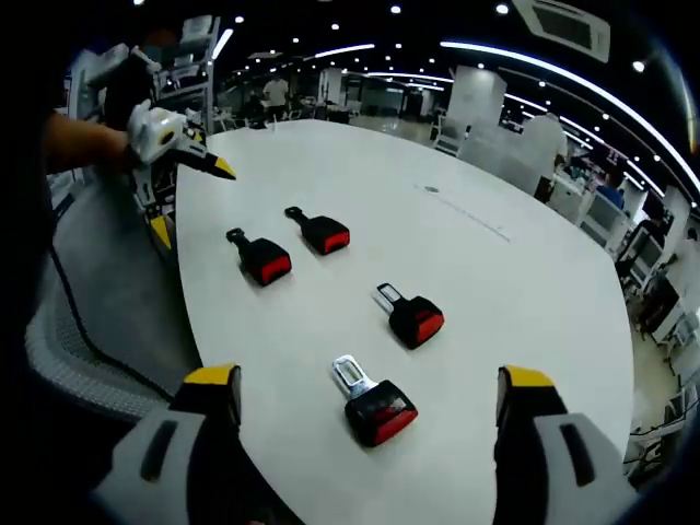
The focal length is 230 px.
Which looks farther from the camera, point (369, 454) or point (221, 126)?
point (221, 126)

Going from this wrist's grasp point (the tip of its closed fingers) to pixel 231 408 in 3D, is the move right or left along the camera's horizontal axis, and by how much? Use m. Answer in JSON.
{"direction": "left", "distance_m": 0.055}

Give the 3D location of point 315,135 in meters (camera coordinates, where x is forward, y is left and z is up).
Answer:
(1.066, 0.221, 0.702)

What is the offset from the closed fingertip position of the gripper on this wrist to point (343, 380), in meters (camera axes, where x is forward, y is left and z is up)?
(0.071, 0.016, -0.042)

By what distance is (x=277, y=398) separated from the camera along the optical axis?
0.577 feet

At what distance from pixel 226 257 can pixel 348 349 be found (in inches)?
8.87

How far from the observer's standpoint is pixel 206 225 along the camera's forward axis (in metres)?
0.364

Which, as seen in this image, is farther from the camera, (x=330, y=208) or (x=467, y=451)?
(x=330, y=208)

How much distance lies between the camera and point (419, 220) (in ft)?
1.443

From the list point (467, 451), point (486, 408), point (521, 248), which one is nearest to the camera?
point (467, 451)

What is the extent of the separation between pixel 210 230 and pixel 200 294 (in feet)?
0.527

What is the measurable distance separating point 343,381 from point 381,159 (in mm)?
765

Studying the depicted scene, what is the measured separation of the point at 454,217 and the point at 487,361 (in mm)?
343

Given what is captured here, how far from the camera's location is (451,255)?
1.192 feet

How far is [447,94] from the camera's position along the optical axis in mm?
3413

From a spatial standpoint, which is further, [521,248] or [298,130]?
[298,130]

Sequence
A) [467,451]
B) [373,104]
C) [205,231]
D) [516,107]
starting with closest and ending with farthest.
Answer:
[467,451]
[205,231]
[516,107]
[373,104]

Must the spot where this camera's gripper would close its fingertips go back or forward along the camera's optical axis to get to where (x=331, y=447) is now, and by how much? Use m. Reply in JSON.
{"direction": "forward", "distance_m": 0.023}

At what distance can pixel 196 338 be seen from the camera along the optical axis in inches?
7.99

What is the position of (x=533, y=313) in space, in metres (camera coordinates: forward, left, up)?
(0.280, -0.274, -0.071)

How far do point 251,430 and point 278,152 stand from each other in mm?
867

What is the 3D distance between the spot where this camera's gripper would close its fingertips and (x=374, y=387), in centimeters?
6.3

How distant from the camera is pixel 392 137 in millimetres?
1190

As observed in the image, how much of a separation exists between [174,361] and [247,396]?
10.0 centimetres

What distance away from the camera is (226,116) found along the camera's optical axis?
3575 mm

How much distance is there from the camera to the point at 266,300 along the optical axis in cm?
25.9

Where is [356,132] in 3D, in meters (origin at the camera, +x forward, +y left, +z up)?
(1.182, 0.008, 0.785)
